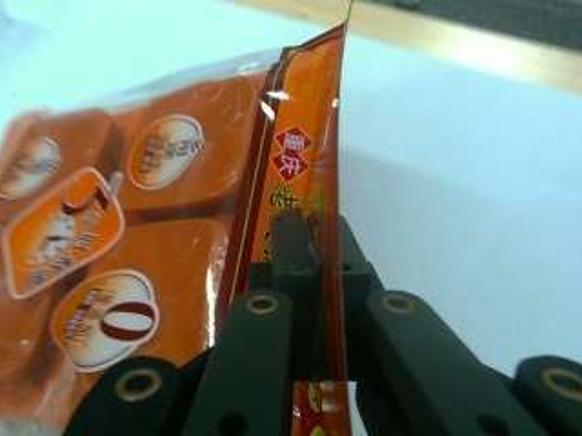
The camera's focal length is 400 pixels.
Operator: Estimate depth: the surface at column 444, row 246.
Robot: 187 mm.
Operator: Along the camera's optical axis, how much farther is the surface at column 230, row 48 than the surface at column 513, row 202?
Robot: 59 mm.
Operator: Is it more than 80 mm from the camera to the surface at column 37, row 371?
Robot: Yes.
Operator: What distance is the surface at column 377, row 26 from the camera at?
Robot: 290 mm.
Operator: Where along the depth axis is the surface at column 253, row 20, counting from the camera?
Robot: 267 mm.
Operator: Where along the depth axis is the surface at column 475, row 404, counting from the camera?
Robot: 50 mm.
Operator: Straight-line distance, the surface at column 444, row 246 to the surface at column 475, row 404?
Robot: 146 mm.
